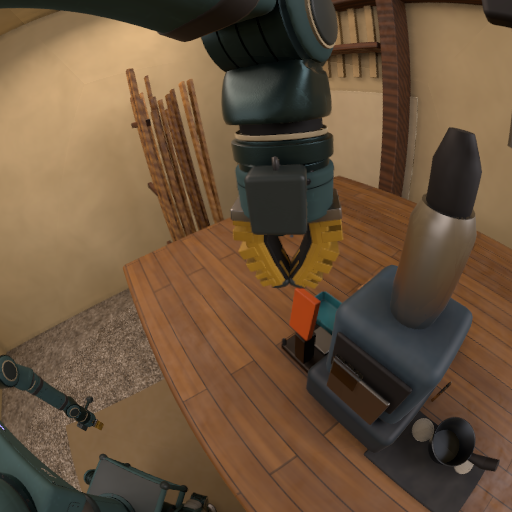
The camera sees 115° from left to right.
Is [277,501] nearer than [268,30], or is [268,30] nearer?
[268,30]

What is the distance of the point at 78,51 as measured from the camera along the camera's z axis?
1.021 m

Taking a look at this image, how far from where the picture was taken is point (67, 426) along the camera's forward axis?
1.042 m

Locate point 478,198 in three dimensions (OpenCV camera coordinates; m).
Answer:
(1.238, -0.320, 1.005)

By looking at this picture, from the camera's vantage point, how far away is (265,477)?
12.49 inches

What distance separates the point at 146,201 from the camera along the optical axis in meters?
1.884

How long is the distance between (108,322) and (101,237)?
692mm

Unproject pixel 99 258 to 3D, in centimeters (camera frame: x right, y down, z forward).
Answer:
(-129.8, 2.1, 183.3)

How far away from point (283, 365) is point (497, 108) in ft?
4.901

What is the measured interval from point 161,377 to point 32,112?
1987 mm

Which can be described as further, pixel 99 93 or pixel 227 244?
pixel 99 93

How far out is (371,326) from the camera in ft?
0.855

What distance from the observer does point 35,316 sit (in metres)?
1.616

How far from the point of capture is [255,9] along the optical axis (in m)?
0.074

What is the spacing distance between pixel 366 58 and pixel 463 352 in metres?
1.653

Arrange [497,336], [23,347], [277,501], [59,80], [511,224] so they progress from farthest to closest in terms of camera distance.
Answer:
[23,347]
[59,80]
[511,224]
[497,336]
[277,501]

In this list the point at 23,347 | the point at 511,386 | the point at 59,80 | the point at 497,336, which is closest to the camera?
the point at 511,386

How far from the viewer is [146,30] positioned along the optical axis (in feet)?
3.953

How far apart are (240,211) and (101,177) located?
1885mm

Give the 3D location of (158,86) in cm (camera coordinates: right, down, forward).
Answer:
(-72.4, -125.9, 150.0)

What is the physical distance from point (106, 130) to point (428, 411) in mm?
2151

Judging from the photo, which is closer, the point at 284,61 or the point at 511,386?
the point at 284,61

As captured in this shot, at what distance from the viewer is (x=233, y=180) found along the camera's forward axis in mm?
2269
